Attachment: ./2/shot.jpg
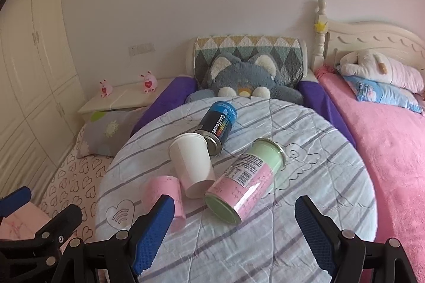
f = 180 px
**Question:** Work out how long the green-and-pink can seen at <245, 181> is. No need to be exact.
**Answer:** Around 15 cm long.

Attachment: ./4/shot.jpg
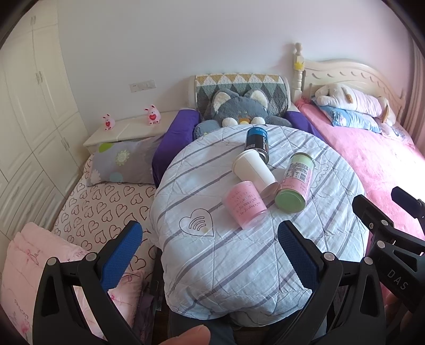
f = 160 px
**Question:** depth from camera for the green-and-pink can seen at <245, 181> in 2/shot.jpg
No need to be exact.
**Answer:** The camera is 24 cm from the green-and-pink can seen at <245, 181> in 2/shot.jpg.

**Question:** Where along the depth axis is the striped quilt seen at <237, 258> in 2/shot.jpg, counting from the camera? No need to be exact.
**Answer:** Roughly 22 cm.

